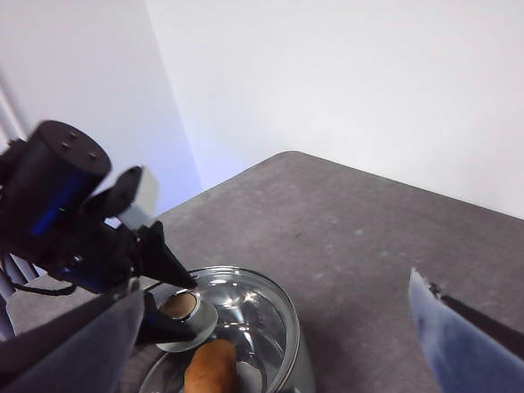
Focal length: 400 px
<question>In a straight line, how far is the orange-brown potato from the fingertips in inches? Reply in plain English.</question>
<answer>From the fingertips, the distance to the orange-brown potato comes to 2.9 in.</answer>
